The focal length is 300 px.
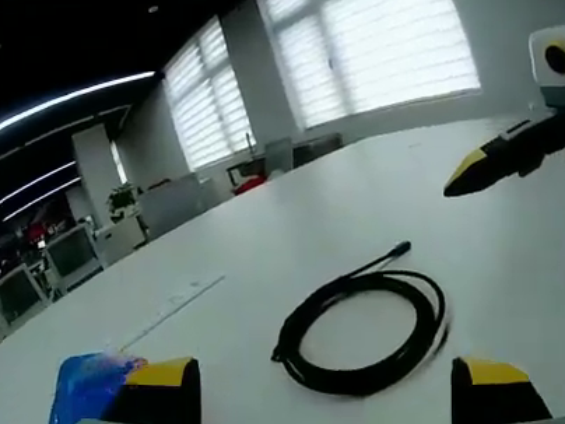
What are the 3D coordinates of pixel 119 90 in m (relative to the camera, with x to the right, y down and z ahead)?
(-2.961, -2.130, 4.369)

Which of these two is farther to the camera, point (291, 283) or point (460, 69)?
point (460, 69)

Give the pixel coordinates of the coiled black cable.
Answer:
(362, 333)

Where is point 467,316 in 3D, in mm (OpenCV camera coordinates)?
(134, 78, 177)

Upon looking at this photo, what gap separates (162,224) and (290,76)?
180.3cm

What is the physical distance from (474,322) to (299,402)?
0.136 metres

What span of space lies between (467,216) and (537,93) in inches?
71.54

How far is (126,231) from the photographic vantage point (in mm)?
2750

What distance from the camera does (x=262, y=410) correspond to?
17.1 centimetres

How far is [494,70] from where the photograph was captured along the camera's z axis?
1.422 meters

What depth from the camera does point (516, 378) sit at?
6.2 centimetres

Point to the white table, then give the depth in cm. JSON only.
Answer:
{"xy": [311, 221], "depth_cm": 53.7}

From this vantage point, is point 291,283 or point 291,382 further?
point 291,283

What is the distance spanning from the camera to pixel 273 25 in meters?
2.582

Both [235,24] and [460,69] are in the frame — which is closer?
[460,69]

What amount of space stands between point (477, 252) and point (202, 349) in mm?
293

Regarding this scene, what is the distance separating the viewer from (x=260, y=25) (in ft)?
8.779

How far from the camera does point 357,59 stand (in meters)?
2.156

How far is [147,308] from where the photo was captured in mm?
410
